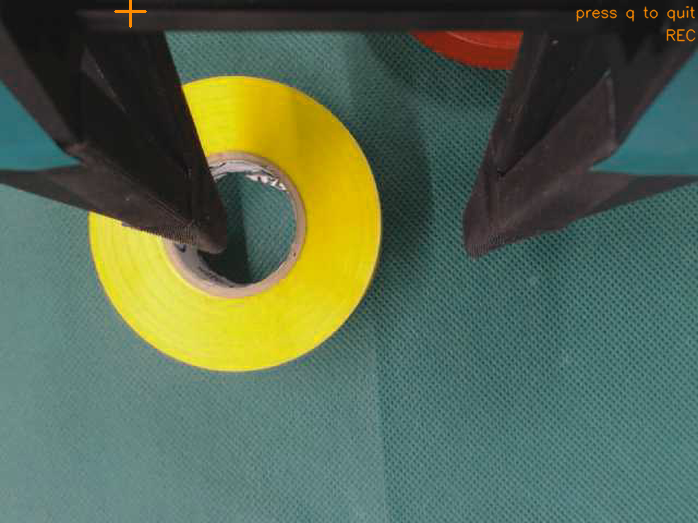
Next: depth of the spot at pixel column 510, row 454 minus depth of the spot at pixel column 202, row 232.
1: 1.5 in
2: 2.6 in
1
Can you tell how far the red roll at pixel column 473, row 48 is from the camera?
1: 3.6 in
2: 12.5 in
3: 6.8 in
3
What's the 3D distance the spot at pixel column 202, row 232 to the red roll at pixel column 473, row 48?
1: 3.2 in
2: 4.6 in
1
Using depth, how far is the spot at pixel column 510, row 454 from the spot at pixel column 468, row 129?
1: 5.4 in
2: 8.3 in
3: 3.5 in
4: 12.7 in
3
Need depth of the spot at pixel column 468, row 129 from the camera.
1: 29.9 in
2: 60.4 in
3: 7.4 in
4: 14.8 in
3
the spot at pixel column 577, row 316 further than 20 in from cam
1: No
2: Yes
1
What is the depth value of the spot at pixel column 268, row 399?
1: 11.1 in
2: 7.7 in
2
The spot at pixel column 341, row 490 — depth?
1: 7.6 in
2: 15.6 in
1
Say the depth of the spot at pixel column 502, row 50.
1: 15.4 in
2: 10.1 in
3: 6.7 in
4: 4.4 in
3
